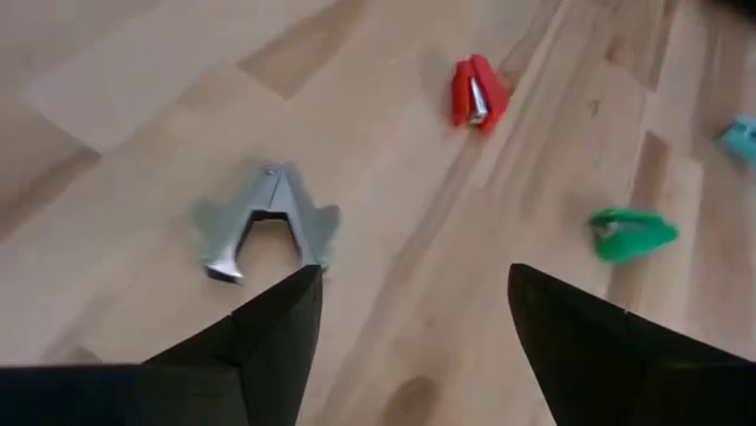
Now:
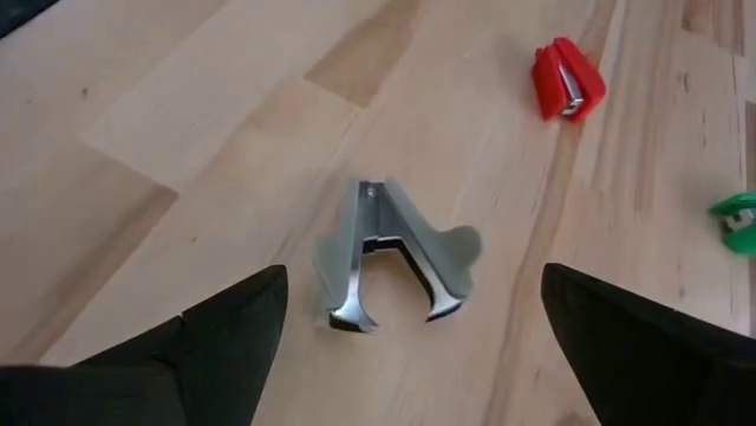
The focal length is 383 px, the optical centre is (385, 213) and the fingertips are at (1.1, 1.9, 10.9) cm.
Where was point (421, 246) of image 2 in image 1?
[299, 219]
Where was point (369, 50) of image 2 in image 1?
[304, 47]
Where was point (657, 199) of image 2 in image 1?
[542, 207]
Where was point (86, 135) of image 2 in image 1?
[24, 95]
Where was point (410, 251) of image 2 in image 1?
[291, 223]
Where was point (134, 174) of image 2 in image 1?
[63, 134]
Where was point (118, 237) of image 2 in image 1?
[40, 187]
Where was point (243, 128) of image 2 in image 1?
[174, 106]
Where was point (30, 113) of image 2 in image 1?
out of view
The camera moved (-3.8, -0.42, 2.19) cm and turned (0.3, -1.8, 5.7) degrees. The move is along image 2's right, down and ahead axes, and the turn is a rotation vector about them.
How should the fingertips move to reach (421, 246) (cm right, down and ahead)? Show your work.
Match in image 1: (299, 219)
Lens distortion: small
With the camera's turn undone = (299, 219) rotated by (-0.3, 1.8, -5.7) degrees = (313, 229)
Disparity in x = 313 − 421 = -108 px
Pixels from centre = 313 − 385 = -72 px
Depth = (focal length × move right − pixels from centre × move ahead) / disparity = (383 × (-3.8) − (-72) × 2.19) / (-108) = (-1455.4 − (-157.68)) / (-108) = -1297.72 / (-108) = 12.0 cm
Right of the camera = (x − centre x) × depth / focal length = (421 − 385) × 12.0 / 383 = 1.1 cm
Down from the camera = (y − centre y) × depth / focal length = (246 − 213) × 12.0 / 383 = 1.0 cm
From the fingertips = (right, down, depth) − fingertips = (1.1, 1.0, 12.0) − (1.1, 1.9, 10.9) = (0.0, -0.9, 1.1) cm
Between the fingers? maybe
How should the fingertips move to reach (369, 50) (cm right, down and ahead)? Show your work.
Match in image 1: (304, 47)
Lens distortion: small
With the camera's turn undone = (304, 47) rotated by (-0.3, 1.8, -5.7) degrees = (301, 59)
Disparity in x = 301 − 369 = -68 px
Pixels from centre = 301 − 385 = -84 px
Depth = (focal length × move right − pixels from centre × move ahead) / disparity = (383 × (-3.8) − (-84) × 2.19) / (-68) = (-1455.4 − (-183.96)) / (-68) = -1271.44 / (-68) = 18.7 cm
Right of the camera = (x − centre x) × depth / focal length = (369 − 385) × 18.7 / 383 = -0.8 cm
Down from the camera = (y − centre y) × depth / focal length = (50 − 213) × 18.7 / 383 = -8.0 cm
From the fingertips = (right, down, depth) − fingertips = (-0.8, -8.0, 18.7) − (1.1, 1.9, 10.9) = (-1.9, -9.9, 7.8) cm
Between the fingers? no
